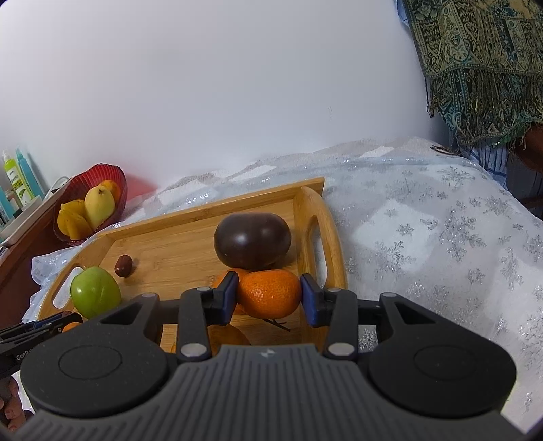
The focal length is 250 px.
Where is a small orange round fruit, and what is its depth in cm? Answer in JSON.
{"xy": [272, 293], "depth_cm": 11.3}
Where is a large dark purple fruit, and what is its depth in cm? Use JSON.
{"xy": [249, 241], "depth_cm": 19.1}
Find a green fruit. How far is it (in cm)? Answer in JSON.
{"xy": [95, 293], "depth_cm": 19.9}
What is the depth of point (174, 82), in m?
0.467
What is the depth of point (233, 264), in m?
0.197
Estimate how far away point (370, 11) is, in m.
0.360
